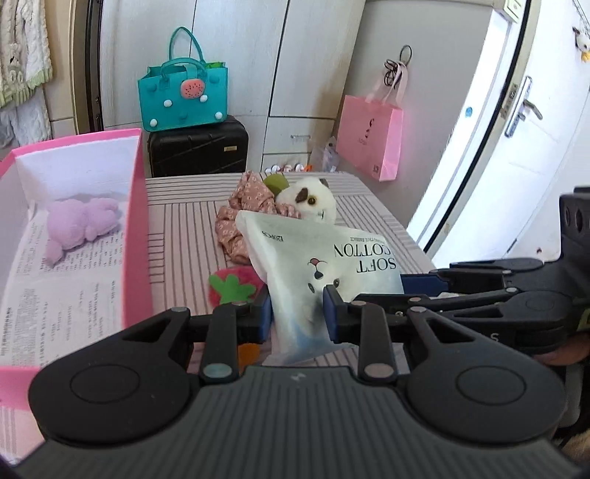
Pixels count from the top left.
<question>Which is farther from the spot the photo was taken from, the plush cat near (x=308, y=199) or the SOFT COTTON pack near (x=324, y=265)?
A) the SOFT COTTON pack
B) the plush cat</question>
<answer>B) the plush cat</answer>
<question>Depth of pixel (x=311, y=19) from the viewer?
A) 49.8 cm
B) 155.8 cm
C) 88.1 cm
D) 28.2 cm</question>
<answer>C) 88.1 cm</answer>
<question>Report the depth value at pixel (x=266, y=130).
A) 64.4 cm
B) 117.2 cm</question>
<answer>B) 117.2 cm</answer>
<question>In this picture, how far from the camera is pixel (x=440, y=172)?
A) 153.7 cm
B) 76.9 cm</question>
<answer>B) 76.9 cm</answer>
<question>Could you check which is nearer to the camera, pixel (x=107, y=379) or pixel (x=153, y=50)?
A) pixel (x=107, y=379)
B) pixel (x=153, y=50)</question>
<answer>A) pixel (x=107, y=379)</answer>
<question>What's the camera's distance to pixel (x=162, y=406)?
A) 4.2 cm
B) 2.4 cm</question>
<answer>A) 4.2 cm</answer>
